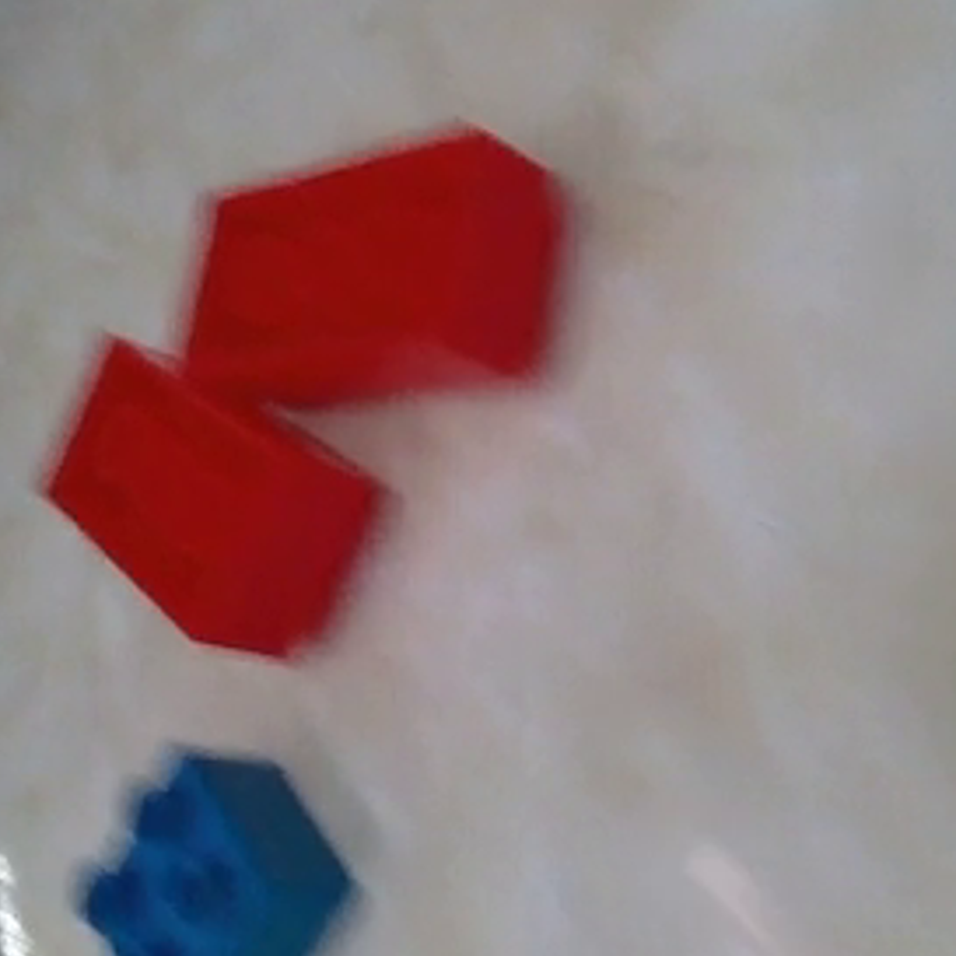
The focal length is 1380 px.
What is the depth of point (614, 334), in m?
0.194
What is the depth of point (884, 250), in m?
0.168
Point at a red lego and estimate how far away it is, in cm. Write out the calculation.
Pixel: (390, 274)
Endpoints: (354, 163), (387, 395)
Apparent size = sqrt((387 - 354)**2 + (395 - 163)**2) = 234 px
Actual size ~ 3.5 cm
Depth = focal length * actual size / apparent size = 1380 * 3.5 / 234 = 20.6 cm
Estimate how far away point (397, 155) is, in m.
0.199
